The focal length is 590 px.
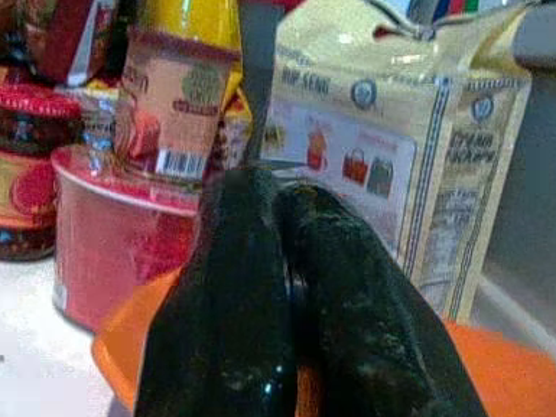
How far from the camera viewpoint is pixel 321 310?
0.065 m

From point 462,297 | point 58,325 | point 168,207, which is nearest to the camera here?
point 168,207

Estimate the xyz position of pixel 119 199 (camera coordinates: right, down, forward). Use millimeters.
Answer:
(-77, -4, 278)

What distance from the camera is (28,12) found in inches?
14.57

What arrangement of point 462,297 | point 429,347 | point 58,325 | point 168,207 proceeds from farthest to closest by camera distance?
point 462,297
point 58,325
point 168,207
point 429,347

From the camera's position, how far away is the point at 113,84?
422mm

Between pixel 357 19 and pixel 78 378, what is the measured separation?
0.280m

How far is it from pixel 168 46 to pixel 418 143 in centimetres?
14.0

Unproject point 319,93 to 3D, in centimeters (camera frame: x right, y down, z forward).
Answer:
(2.5, -6.9, 35.0)

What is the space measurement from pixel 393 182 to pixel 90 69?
0.740 ft

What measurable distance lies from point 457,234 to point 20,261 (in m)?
0.270

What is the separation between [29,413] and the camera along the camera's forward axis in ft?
0.783

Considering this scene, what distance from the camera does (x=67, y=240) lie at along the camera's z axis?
0.302 meters

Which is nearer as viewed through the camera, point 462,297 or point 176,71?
point 176,71

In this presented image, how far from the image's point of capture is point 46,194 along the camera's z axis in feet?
1.188

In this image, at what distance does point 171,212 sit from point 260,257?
0.218 metres

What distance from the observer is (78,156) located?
322 mm

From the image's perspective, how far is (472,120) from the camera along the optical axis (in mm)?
318

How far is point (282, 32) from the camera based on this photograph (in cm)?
39.6

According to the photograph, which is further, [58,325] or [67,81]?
[67,81]

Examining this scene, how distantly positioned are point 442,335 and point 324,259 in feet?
0.049

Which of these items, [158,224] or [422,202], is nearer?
[158,224]

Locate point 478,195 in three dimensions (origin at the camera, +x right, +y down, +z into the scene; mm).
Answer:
(114, -8, 345)
